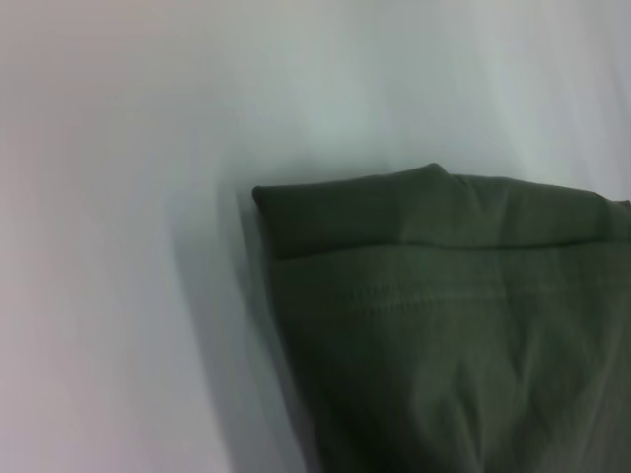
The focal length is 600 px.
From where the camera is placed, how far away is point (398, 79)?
278mm

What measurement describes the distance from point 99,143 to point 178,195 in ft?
0.087

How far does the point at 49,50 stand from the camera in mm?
157

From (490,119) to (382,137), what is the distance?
0.362 feet

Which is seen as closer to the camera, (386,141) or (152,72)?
(152,72)

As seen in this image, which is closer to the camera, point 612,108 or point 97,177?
point 97,177

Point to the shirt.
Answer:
(444,315)

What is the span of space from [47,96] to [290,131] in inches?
3.42

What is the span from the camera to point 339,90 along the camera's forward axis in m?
0.244

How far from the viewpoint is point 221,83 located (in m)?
0.198

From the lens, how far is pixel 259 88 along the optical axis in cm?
21.1

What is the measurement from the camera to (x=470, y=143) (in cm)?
31.7

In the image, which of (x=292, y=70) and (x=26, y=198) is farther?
(x=292, y=70)

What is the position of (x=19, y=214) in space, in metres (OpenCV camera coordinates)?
(-0.068, -0.006, 0.143)

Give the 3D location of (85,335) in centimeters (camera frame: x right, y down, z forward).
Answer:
(-5.5, 2.3, 14.8)

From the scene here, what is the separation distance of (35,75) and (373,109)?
0.471 ft

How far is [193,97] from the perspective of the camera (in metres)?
0.188

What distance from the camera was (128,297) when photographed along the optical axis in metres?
0.159
